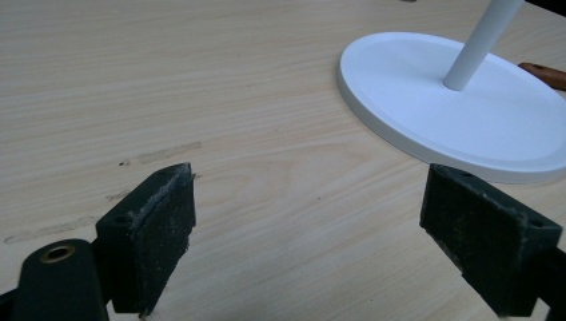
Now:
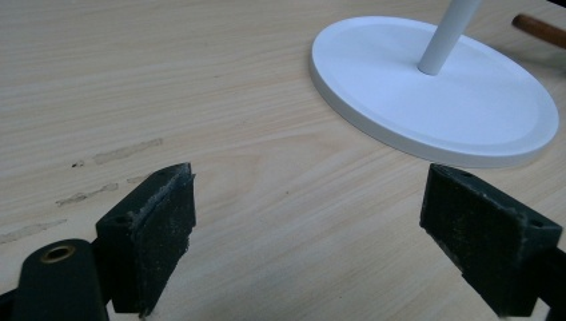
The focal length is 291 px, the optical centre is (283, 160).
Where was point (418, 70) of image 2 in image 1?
[444, 85]
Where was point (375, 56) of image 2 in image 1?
[402, 71]
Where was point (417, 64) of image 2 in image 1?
[442, 80]
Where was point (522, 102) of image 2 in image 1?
[549, 120]
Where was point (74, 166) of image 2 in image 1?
[121, 165]
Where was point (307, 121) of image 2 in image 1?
[336, 130]
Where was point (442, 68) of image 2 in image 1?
[468, 84]
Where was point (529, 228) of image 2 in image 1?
on the gripper
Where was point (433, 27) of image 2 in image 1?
[460, 44]
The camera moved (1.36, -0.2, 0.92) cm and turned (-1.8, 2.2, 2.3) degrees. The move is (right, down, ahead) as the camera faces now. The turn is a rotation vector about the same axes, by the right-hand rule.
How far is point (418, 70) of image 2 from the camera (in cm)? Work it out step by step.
In image 1: (444, 85)
Lens distortion: small
Without the rotation = (444, 85) rotated by (1.8, -2.2, -2.3) degrees = (428, 71)
Parallax in x = 428 - 418 = 10 px
Pixels from centre = 428 - 283 = 145 px
Depth = (focal length * move right - pixels from centre * move ahead) / parallax = (291 * 1.36 - 145 * 0.92) / 10 = (395.76 - 133.4) / 10 = 262.36 / 10 = 26.2 cm
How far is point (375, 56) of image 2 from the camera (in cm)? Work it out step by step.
In image 1: (402, 71)
Lens distortion: small
Without the rotation = (402, 71) rotated by (1.8, -2.2, -2.3) degrees = (386, 58)
Parallax in x = 386 - 375 = 11 px
Pixels from centre = 386 - 283 = 103 px
Depth = (focal length * move right - pixels from centre * move ahead) / parallax = (291 * 1.36 - 103 * 0.92) / 11 = (395.76 - 94.76) / 11 = 301 / 11 = 27.4 cm
